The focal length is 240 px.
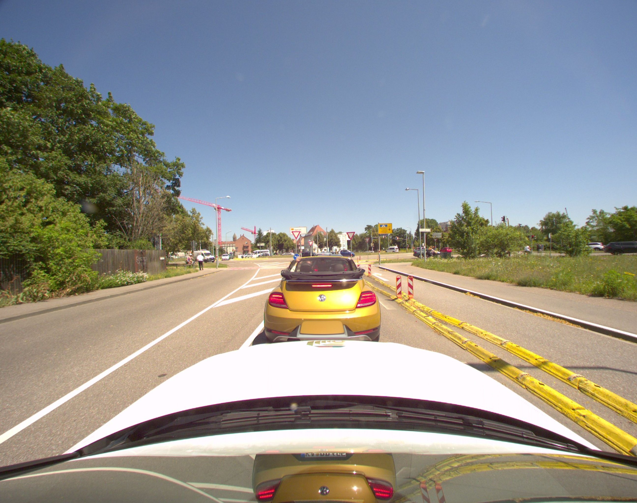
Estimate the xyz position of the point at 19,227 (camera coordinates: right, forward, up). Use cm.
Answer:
(-1282, 1006, 96)

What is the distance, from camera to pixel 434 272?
47.5 ft

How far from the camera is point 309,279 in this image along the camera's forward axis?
3451 mm

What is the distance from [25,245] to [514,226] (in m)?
33.5

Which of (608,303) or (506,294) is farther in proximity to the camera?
(506,294)

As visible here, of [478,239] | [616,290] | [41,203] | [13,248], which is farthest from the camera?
[478,239]

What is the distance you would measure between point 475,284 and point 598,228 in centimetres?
6247

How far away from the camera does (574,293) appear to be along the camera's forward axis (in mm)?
6789

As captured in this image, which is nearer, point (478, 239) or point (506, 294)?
point (506, 294)

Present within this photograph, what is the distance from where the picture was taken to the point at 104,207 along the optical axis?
17.6 meters

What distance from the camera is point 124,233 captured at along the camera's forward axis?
726 inches

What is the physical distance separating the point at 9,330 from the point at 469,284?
44.8 ft

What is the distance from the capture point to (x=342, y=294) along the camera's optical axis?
345cm

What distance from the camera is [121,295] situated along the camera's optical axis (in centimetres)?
1041

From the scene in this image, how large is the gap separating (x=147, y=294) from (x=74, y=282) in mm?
2885

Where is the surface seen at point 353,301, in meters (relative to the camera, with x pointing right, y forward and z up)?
(0.44, 3.42, -0.73)

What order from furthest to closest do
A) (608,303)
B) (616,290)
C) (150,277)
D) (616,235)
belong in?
(616,235)
(150,277)
(616,290)
(608,303)

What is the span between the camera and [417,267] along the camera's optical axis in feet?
60.1

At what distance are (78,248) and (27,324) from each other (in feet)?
18.9

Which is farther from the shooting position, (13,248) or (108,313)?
(13,248)

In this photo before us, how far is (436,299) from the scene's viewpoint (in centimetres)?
743

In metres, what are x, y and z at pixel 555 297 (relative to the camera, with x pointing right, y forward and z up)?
(6.44, 6.59, -1.29)

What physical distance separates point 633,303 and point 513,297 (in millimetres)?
2175
